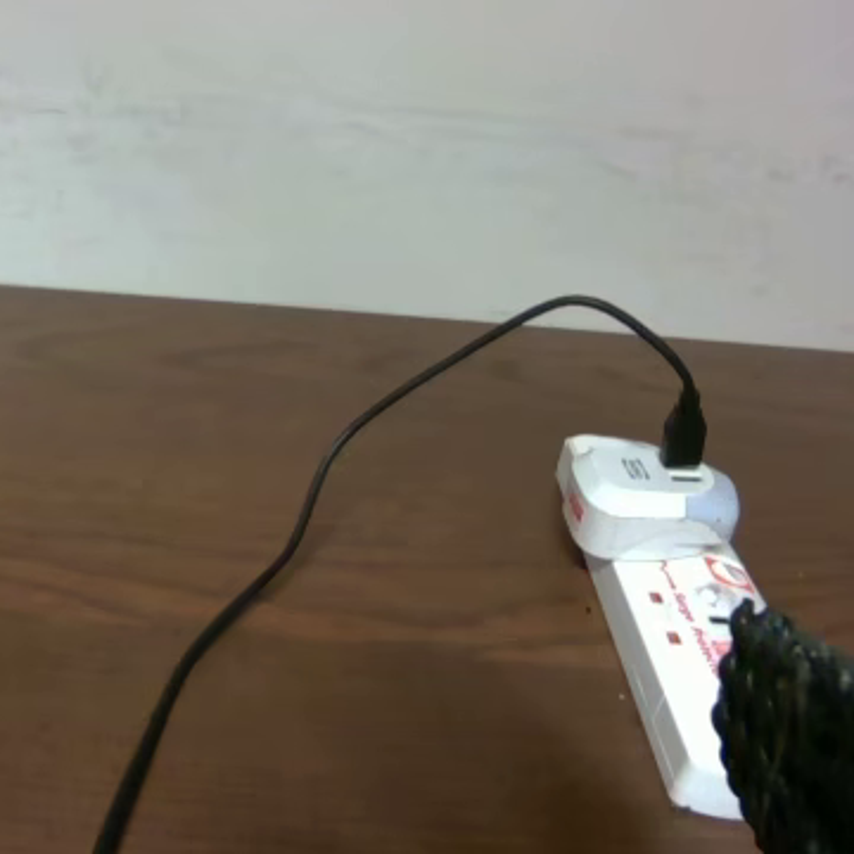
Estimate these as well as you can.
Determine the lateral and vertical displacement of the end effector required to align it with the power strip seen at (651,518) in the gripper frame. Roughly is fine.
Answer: Right by 14 cm; down by 10 cm
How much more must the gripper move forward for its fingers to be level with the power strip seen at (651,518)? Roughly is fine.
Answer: Approx. 21 cm
